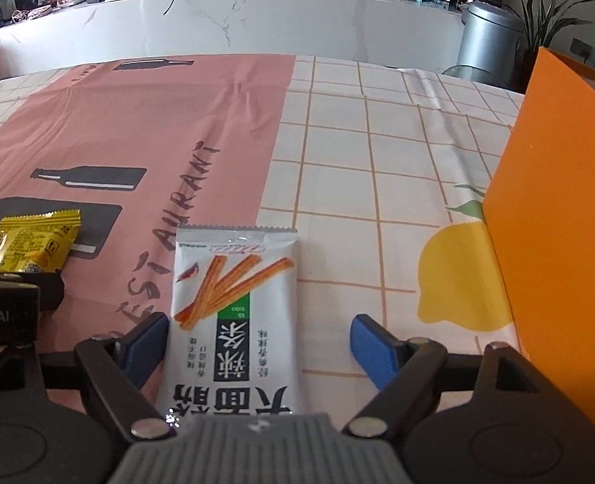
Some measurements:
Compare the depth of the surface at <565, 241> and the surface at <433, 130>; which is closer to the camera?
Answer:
the surface at <565, 241>
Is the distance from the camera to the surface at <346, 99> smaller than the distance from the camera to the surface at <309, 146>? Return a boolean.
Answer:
false
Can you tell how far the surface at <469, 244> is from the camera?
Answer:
20.6 cm
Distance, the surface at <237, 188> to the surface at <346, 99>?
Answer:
15.5 cm
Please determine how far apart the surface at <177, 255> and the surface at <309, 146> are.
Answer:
13.2 cm
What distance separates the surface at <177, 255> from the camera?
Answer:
17.5 cm
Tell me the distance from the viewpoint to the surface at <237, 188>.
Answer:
22.4 cm
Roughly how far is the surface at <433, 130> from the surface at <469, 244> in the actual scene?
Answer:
12.7 cm
